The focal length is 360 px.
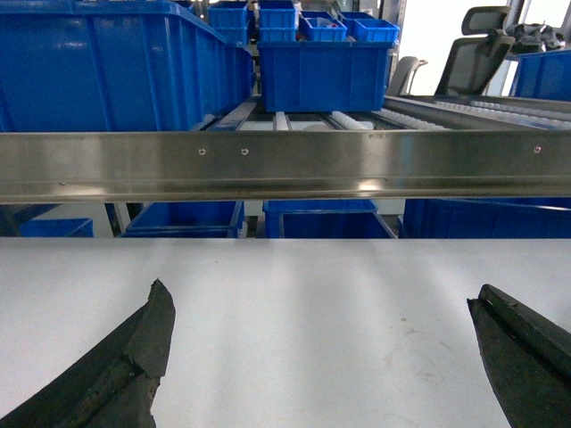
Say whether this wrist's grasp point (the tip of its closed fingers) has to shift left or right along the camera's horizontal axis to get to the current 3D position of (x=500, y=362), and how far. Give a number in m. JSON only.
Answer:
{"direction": "right", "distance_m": 0.041}

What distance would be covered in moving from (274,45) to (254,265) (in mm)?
616

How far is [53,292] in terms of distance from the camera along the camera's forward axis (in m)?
0.485

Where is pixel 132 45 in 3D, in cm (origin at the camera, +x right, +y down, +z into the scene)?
(-19.4, -21.6, 43.6)

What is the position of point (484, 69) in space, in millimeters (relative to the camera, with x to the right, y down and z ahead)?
(1106, -882, 2069)

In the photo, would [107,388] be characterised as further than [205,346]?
No

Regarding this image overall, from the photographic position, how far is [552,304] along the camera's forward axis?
1.546 ft

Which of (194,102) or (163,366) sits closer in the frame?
(163,366)

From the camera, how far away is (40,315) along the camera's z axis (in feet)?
1.470

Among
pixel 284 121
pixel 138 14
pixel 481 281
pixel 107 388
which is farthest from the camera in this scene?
pixel 284 121

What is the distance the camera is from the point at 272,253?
56.0cm

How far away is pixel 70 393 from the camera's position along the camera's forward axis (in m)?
0.070

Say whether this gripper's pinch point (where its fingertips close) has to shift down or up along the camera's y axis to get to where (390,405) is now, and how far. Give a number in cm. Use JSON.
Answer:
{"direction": "down", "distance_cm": 15.3}

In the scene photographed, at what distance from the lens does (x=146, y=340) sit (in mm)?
87

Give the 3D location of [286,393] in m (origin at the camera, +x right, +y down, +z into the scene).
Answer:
(-0.006, 0.169, 0.354)

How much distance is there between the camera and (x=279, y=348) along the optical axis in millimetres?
403

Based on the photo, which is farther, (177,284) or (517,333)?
(177,284)

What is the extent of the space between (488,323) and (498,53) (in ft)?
8.029

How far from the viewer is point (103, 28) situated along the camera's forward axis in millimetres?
426

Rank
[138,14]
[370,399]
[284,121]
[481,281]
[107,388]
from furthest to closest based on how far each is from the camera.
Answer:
[284,121] > [481,281] > [138,14] > [370,399] > [107,388]

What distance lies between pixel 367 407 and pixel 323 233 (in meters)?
0.976

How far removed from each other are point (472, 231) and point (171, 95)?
2.411ft

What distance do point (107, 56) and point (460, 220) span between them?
78.2 cm

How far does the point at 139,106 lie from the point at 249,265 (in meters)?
0.262

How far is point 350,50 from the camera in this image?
90.9 cm

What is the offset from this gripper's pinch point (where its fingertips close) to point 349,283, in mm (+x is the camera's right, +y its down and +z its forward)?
(69, 63, 401)

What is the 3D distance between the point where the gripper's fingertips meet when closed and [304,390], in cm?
29.5
